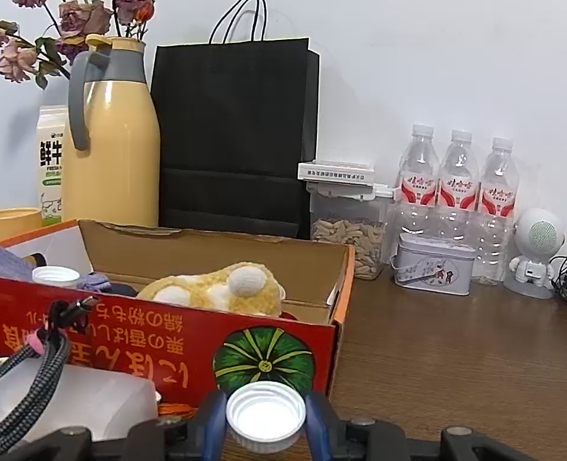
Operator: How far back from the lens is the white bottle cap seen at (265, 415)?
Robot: 0.120 m
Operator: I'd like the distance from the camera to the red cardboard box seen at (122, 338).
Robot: 0.255 m
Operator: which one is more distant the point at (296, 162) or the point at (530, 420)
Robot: The point at (296, 162)
